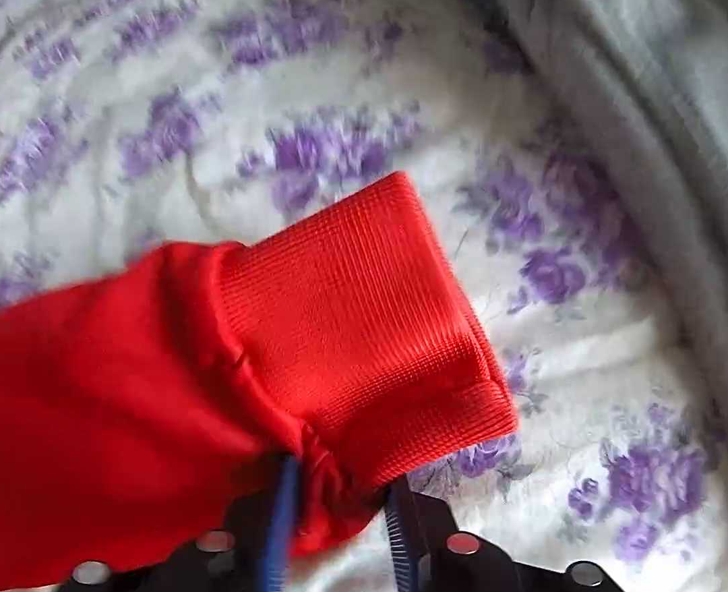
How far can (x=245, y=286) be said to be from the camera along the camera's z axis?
0.096 meters

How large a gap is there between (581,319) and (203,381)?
0.107 m

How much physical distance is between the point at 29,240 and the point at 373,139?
0.512 feet

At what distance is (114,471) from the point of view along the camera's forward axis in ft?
0.322

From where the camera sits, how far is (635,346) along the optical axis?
0.348 feet

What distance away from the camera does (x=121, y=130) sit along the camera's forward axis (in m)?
0.154

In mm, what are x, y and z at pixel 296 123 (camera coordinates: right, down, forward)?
(-23, -64, 142)

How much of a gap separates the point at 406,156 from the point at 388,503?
0.106 m

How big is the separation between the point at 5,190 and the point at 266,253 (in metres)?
0.193

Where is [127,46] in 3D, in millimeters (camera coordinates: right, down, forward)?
(-125, -145, 173)

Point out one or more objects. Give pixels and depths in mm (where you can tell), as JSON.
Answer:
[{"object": "pant leg", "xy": [71, 414], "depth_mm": 102}, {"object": "grey blanket", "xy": [711, 205]}]

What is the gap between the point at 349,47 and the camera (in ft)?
0.510

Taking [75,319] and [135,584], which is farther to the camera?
[75,319]

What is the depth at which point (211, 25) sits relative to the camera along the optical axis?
6.60 inches

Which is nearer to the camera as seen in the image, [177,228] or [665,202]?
[665,202]

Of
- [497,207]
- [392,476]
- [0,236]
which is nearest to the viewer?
[392,476]

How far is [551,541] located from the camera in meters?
0.092

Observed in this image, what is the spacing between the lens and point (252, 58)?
158mm
